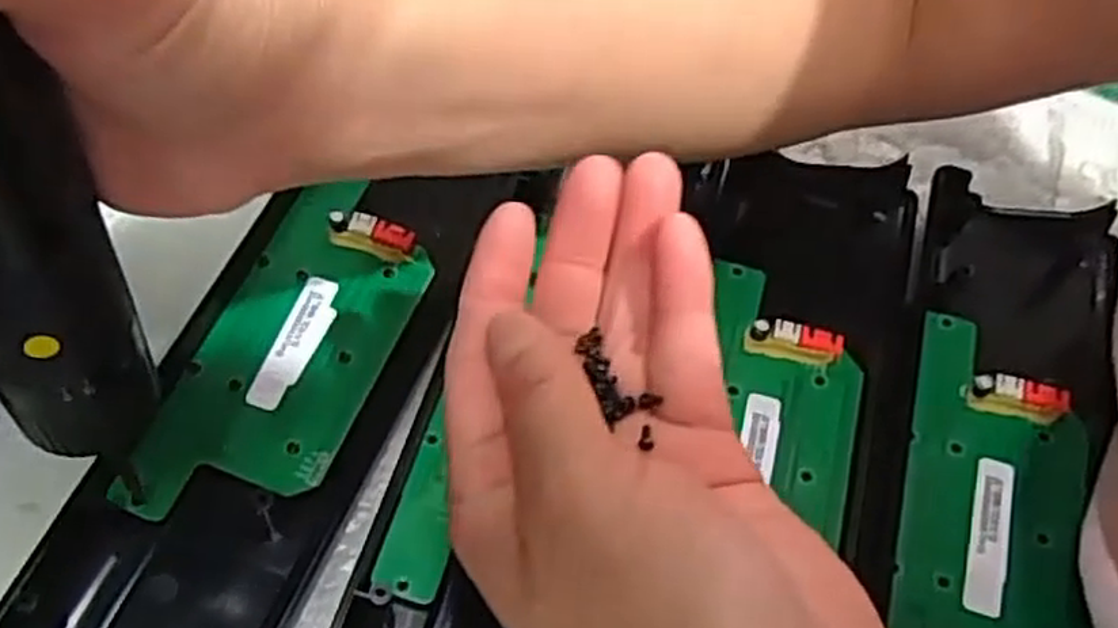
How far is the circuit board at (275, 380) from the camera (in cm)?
29.0
